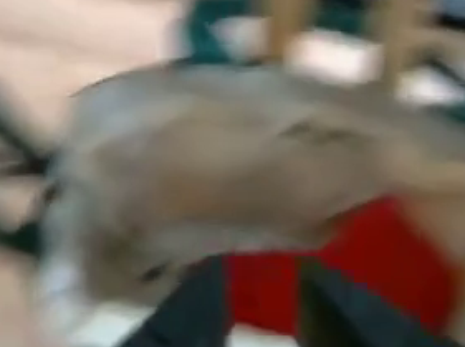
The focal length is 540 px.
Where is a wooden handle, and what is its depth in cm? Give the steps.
Location: (401, 12)
Opposite edges: (370, 13), (427, 28)
Size in the image = sqrt((427 - 370)**2 + (28 - 13)**2) = 59 px
Actual size ~ 2.2 cm
Depth = focal length * actual size / size in the image = 540 * 2.2 / 59 = 20.1 cm
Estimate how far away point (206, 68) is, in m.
0.208
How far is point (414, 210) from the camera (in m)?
0.234
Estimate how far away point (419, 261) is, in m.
0.232
